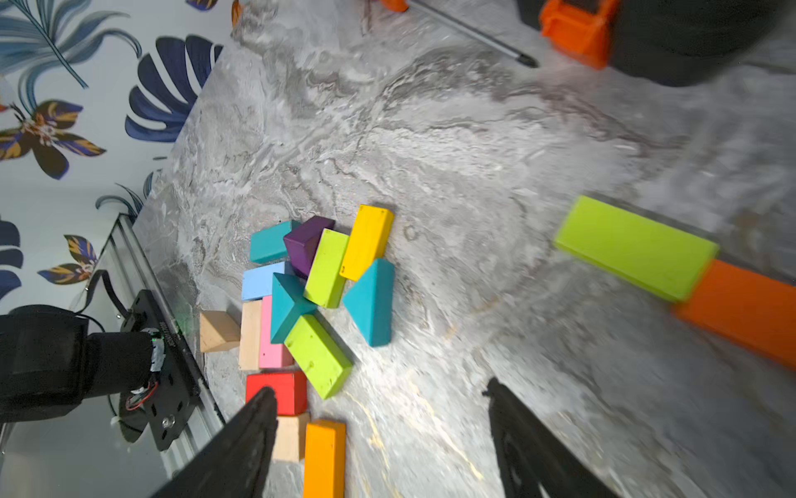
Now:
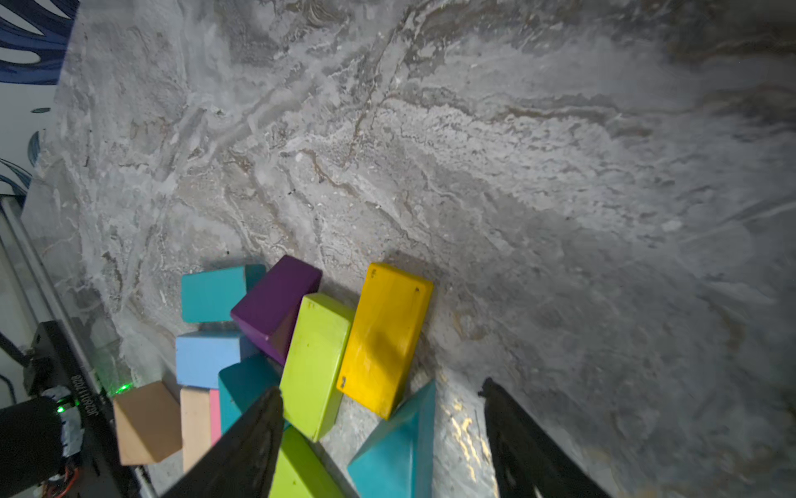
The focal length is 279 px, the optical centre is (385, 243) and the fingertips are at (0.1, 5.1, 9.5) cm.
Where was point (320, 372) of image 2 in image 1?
[330, 266]
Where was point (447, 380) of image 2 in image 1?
[399, 264]
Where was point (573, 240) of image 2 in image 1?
[458, 182]
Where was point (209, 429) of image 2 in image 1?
[260, 323]
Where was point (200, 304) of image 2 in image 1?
[262, 247]
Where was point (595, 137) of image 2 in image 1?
[466, 134]
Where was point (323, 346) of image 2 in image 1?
[333, 252]
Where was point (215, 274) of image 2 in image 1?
[273, 228]
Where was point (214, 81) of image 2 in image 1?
[280, 128]
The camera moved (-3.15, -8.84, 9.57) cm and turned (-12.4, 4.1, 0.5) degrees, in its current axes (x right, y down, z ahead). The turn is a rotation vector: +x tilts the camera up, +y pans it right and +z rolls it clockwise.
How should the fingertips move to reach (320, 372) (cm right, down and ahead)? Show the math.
Match in image 1: (330, 266)
Lens distortion: small
Without the rotation = (330, 266) rotated by (12.4, -4.1, -0.5) degrees = (308, 206)
Shift in y = 206 - 372 = -166 px
Pixels from centre = 206 - 243 = -37 px
Depth = (focal length · move down - pixels from centre · move ahead) / shift = (279 · (-8.84) - (-37) · 9.57) / (-166) = (-2466.36 - (-354.09)) / (-166) = -2112.27 / (-166) = 12.7 cm
Right of the camera ≈ -3.0 cm
Down from the camera ≈ 5.5 cm
From the fingertips = (right, down, depth) - fingertips = (-3.0, 5.5, 12.7) - (0.1, 5.1, 9.5) = (-3.1, 0.4, 3.2) cm
Would the fingertips close on that exact spot? no
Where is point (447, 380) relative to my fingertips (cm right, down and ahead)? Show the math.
Match in image 1: (399, 264)
Lens distortion: small
Without the rotation = (399, 264) rotated by (12.4, -4.1, -0.5) degrees = (379, 203)
Shift in y = 203 - 380 = -177 px
Pixels from centre = 203 - 243 = -40 px
Depth = (focal length · move down - pixels from centre · move ahead) / shift = (279 · (-8.84) - (-40) · 9.57) / (-177) = (-2466.36 - (-382.8)) / (-177) = -2083.56 / (-177) = 11.8 cm
Right of the camera ≈ 2.6 cm
Down from the camera ≈ 5.4 cm
From the fingertips = (right, down, depth) - fingertips = (2.6, 5.4, 11.8) - (0.1, 5.1, 9.5) = (2.5, 0.3, 2.3) cm
Would the fingertips close on that exact spot? no
